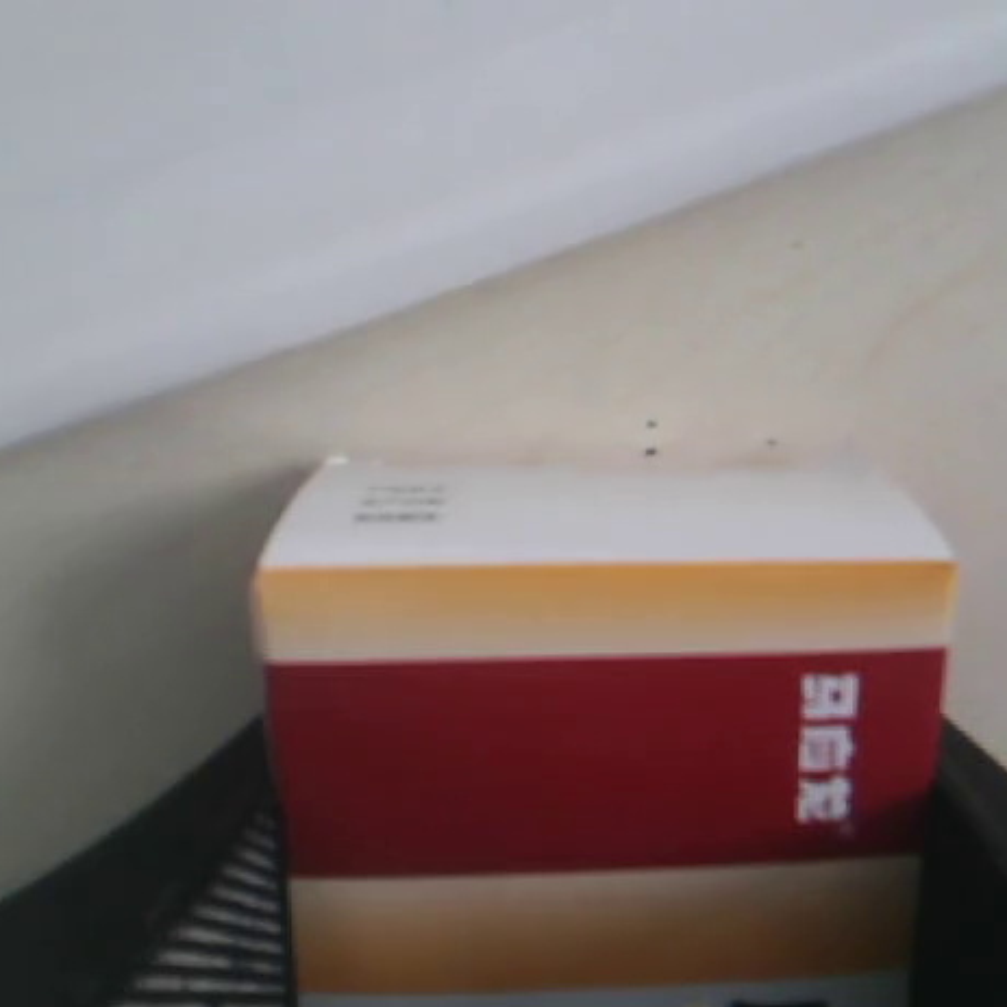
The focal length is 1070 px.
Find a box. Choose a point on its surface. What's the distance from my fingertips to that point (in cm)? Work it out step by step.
Where the fingertips would meet: pixel (622, 759), depth ~ 12.0 cm
Box: pixel (603, 723), depth ~ 8.9 cm
Forward = object depth - fingertip depth = 8.9 - 12.0 = -3.1 cm
Right of the fingertips ~ -0.2 cm
Down from the fingertips ~ -1.1 cm
Distance = sqrt(forward**2 + right**2 + down**2) = sqrt((-3.1)**2 + (-0.2)**2 + (-1.1)**2) = 3.3 cm
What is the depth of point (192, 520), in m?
0.117
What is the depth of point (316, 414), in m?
0.114
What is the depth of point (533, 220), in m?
0.106
